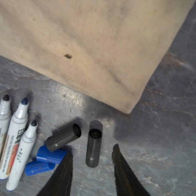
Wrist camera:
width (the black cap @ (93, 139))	1.3 cm
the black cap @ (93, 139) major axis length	3.6 cm
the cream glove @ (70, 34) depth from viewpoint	7.3 cm
